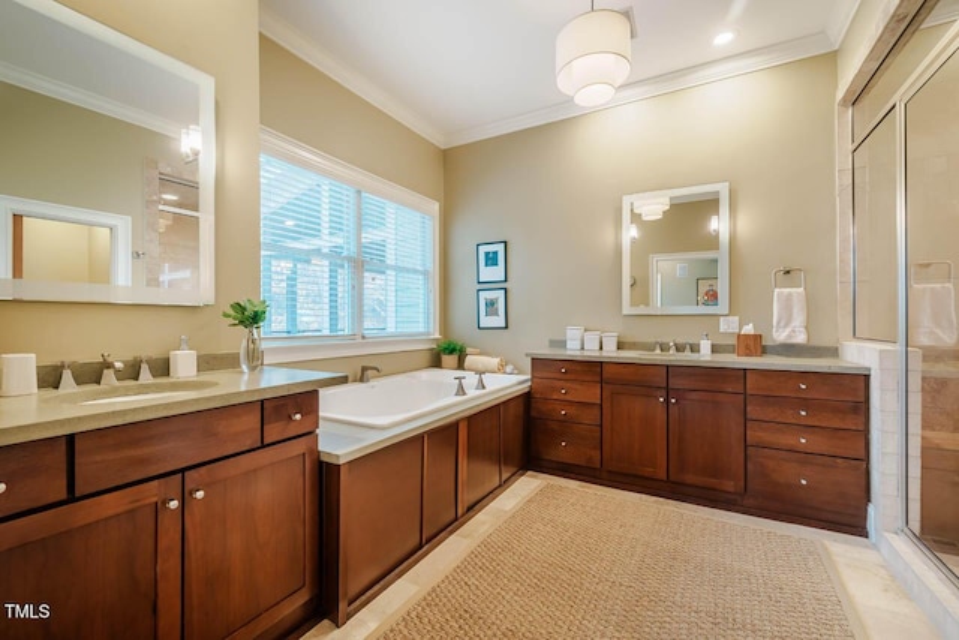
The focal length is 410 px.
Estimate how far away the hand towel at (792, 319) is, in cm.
274.0
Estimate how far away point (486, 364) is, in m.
3.645
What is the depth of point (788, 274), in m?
2.775
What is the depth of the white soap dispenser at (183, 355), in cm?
165.8
